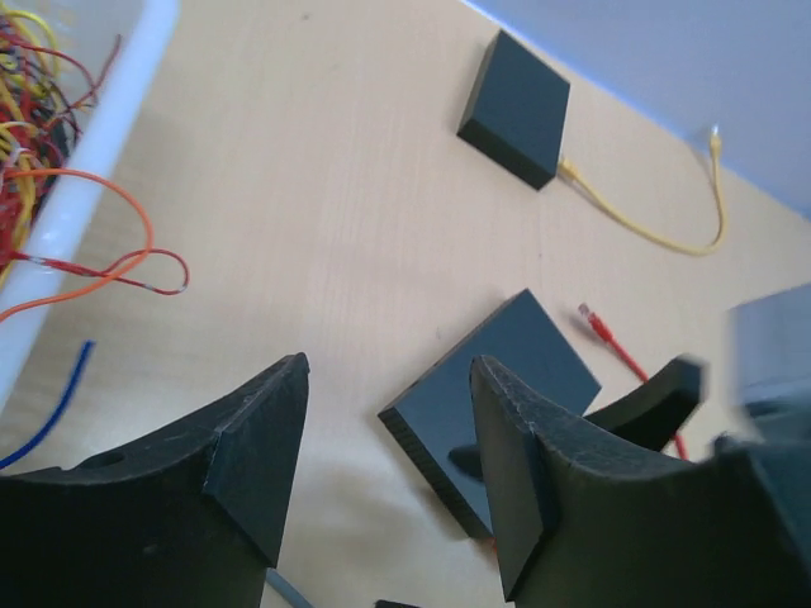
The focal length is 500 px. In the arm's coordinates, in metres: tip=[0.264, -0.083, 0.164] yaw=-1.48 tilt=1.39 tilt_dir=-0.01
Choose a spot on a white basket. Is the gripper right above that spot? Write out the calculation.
White basket: pixel (85, 25)
Spot straight below the gripper: (263, 455)
Offset right in the picture: about -0.128 m
Offset up in the picture: about 0.180 m
Picture right, in the arm's axes = (cos(yaw), sin(yaw)) = (cos(-1.48), sin(-1.48)) = (0.091, -0.996)
Picture up, in the arm's axes = (-sin(yaw), cos(yaw)) = (0.996, 0.091)
Move = offset right * picture right + offset up * picture up = -0.128 * (0.091, -0.996) + 0.180 * (0.996, 0.091) = (0.168, 0.144) m
Target = tip + move = (0.264, -0.083) + (0.168, 0.144) = (0.432, 0.061) m
Length of the move = sqrt(0.168^2 + 0.144^2) = 0.221 m
Lined up (within 0.02 m)? 0.221 >= 0.02, so no
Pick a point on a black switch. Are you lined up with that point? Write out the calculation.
Black switch: pixel (513, 119)
Spot straight below the gripper: (263, 455)
Offset right in the picture: about 0.183 m
Offset up in the picture: about 0.317 m
Picture right, in the arm's axes = (cos(yaw), sin(yaw)) = (cos(-1.48), sin(-1.48)) = (0.091, -0.996)
Picture up, in the arm's axes = (-sin(yaw), cos(yaw)) = (0.996, 0.091)
Move = offset right * picture right + offset up * picture up = 0.183 * (0.091, -0.996) + 0.317 * (0.996, 0.091) = (0.332, -0.153) m
Target = tip + move = (0.264, -0.083) + (0.332, -0.153) = (0.596, -0.236) m
Length of the move = sqrt(0.332^2 + (-0.153)^2) = 0.366 m
Lined up (within 0.02 m)? 0.366 >= 0.02, so no
